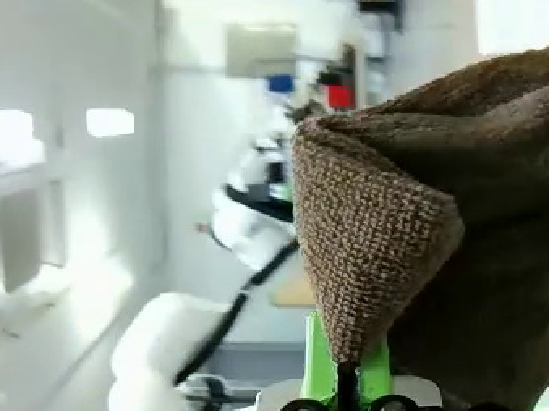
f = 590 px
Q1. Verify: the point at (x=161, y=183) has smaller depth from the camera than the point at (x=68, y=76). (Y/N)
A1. N

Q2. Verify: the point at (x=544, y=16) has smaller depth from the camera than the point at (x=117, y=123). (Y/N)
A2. Y

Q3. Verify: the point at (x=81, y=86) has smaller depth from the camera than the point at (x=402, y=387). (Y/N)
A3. N

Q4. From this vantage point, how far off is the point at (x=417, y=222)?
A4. 0.11m

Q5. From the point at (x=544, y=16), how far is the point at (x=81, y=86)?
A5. 3.81m

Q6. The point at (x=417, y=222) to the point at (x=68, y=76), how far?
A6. 3.90m

